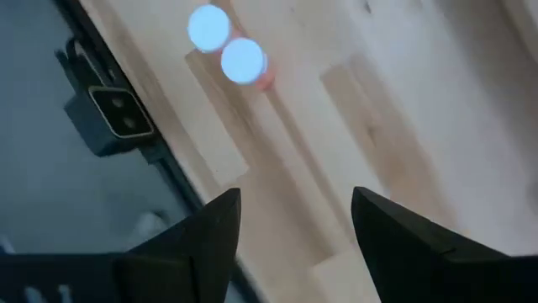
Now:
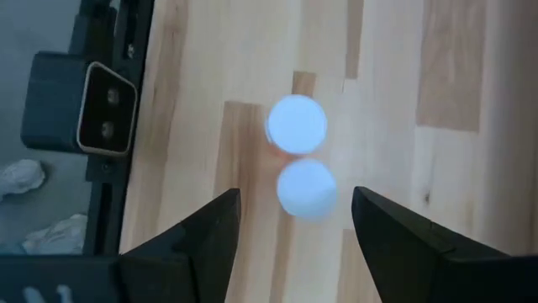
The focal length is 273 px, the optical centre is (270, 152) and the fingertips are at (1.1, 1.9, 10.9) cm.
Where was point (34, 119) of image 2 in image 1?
[91, 139]
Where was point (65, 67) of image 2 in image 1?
[80, 103]
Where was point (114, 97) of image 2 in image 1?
[119, 103]
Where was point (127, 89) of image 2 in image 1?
[123, 94]
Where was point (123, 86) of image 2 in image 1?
[120, 94]
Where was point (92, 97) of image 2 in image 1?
[105, 108]
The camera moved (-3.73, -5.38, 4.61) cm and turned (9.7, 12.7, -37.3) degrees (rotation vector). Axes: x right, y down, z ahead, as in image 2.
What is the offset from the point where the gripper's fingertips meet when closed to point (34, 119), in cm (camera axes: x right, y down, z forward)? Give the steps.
Match in image 1: (91, 139)
Lens distortion: small
With the camera's turn undone = (91, 139) rotated by (-9.7, -12.7, 37.3) degrees = (40, 41)
Disparity in y = 41 - 119 = -78 px
Pixels from centre = 41 - 152 = -111 px
Depth = (focal length * move down - pixels from centre * move ahead) / disparity = (273 * (-5.38) - (-111) * 4.61) / (-78) = (-1468.74 - (-511.71)) / (-78) = -957.03 / (-78) = 12.3 cm
Right of the camera: about -10.8 cm
Down from the camera: about -1.5 cm
From the fingertips = (right, down, depth) - fingertips = (-10.8, -1.5, 12.3) - (1.1, 1.9, 10.9) = (-11.9, -3.4, 1.4) cm
Is that point where the fingertips would close? no
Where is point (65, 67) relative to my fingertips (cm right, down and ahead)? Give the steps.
Match in image 1: (80, 103)
Lens distortion: small
With the camera's turn undone = (80, 103) rotated by (-9.7, -12.7, 37.3) degrees = (60, 5)
Disparity in y = 5 - 67 = -62 px
Pixels from centre = 5 - 152 = -147 px
Depth = (focal length * move down - pixels from centre * move ahead) / disparity = (273 * (-5.38) - (-147) * 4.61) / (-62) = (-1468.74 - (-677.67)) / (-62) = -791.07 / (-62) = 12.8 cm
Right of the camera: about -9.8 cm
Down from the camera: about -4.0 cm
From the fingertips = (right, down, depth) - fingertips = (-9.8, -4.0, 12.8) - (1.1, 1.9, 10.9) = (-10.9, -5.9, 1.9) cm
Is that point where the fingertips would close? no
